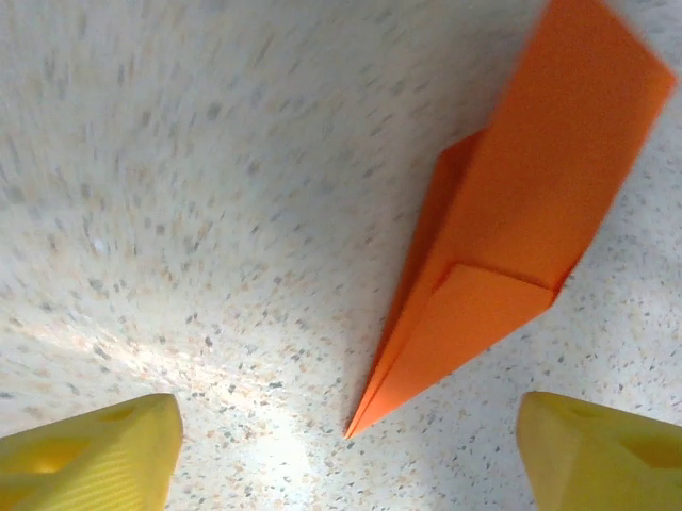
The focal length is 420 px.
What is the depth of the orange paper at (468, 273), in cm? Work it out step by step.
Actual size: about 18.6 cm
Edges: (377, 420), (623, 26)
Size in the image = sqrt((623 - 377)^2 + (420 - 26)^2) = 464 px
Distance = focal length * actual size / size in the image = 420 * 18.6 / 464 = 16.8 cm
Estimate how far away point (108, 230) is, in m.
0.146
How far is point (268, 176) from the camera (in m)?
0.158
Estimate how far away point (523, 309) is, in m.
0.200
